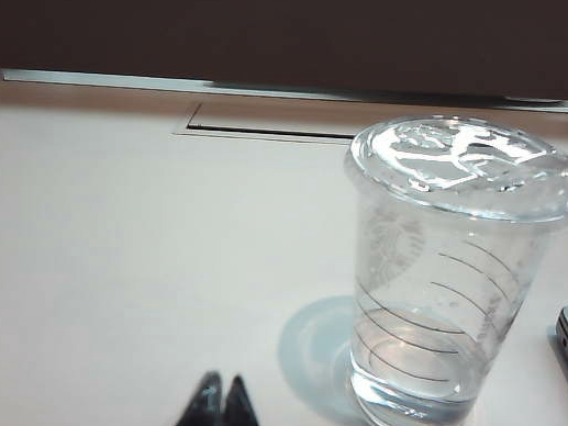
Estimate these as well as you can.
Which sits in front relative to the camera, the surface at (542,361) or the surface at (104,71)?
[A] the surface at (104,71) [B] the surface at (542,361)
B
Any idea how far the surface at (542,361) is from the surface at (191,30)?
[A] 12 inches [B] 22 inches [C] 40 inches
B
I want to know how far the surface at (104,71) is from the surface at (493,46).
[A] 11 inches [B] 21 inches [C] 39 inches [D] 6 inches
B
